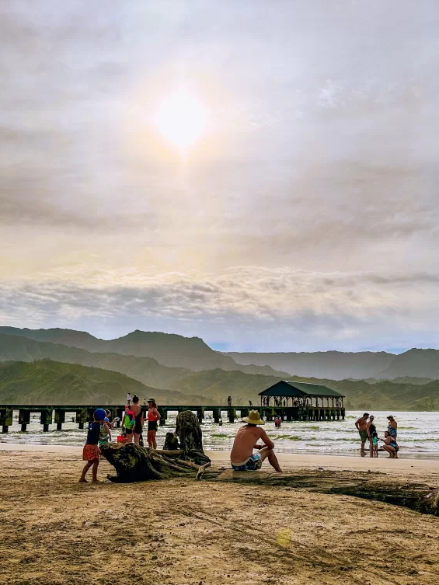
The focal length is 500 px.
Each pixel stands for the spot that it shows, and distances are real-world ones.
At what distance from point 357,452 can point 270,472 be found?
1205 cm

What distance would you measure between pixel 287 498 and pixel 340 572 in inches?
143

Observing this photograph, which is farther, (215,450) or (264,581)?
(215,450)

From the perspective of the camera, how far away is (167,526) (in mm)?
6205

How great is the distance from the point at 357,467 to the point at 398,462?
287 centimetres

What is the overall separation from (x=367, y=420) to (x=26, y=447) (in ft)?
49.5

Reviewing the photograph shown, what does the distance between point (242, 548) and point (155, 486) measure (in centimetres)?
454

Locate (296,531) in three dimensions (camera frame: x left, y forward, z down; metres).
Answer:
(-0.95, 5.92, 2.97)

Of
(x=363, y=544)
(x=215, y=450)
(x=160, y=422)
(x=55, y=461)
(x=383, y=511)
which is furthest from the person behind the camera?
(x=160, y=422)

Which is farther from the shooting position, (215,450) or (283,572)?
(215,450)

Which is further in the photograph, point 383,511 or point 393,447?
point 393,447

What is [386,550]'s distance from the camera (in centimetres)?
517

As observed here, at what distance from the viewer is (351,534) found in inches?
228

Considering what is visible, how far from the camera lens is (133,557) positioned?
4957 millimetres

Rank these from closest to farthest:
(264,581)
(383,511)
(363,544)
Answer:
1. (264,581)
2. (363,544)
3. (383,511)

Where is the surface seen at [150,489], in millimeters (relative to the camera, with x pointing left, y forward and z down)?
(1285, 9082, 3706)

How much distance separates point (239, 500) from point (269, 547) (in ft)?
8.51

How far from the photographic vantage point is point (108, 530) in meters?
6.03

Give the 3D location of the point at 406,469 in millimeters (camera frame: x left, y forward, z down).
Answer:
(-5263, 13538, 5022)

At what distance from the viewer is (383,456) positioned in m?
19.2

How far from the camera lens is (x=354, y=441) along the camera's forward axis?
27.7 metres

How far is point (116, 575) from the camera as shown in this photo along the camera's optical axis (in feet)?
14.6

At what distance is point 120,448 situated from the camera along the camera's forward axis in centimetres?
1048
